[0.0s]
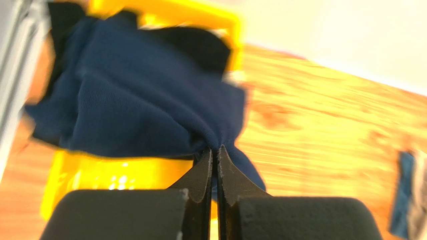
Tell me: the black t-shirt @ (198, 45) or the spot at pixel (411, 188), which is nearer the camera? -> The black t-shirt @ (198, 45).
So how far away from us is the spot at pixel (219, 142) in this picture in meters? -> 0.144 m.
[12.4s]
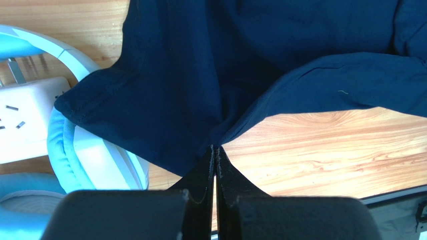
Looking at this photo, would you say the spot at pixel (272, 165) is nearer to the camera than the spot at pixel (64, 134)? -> No.
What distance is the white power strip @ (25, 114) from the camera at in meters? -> 0.163 m.
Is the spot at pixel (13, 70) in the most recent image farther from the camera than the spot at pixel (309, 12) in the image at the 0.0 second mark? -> No.
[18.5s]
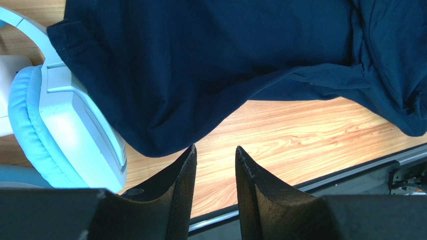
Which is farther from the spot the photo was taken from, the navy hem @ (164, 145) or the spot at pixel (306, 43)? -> The spot at pixel (306, 43).
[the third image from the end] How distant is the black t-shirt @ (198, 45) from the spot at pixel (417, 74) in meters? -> 0.570 m.
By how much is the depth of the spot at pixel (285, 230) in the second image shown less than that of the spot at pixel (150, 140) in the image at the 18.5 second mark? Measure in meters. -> 0.198 m.
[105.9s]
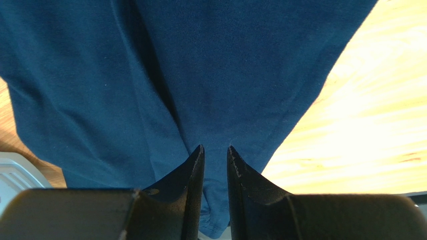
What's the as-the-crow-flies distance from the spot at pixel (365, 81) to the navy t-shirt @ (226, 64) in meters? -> 0.086 m.
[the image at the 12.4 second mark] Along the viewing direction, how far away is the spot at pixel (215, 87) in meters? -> 0.215 m.
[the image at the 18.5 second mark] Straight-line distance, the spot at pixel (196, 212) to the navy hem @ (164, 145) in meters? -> 0.133 m.
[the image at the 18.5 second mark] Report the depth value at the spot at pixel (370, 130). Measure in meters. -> 0.377 m.
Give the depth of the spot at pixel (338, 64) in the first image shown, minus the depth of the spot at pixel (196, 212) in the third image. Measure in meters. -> 0.224 m.
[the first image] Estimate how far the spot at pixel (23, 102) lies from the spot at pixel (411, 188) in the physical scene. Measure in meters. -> 0.821 m.
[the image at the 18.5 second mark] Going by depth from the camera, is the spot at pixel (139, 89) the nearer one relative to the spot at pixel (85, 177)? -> No.
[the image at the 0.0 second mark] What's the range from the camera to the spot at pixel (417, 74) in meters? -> 0.545 m.
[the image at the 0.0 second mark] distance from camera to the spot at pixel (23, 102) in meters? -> 0.339 m.
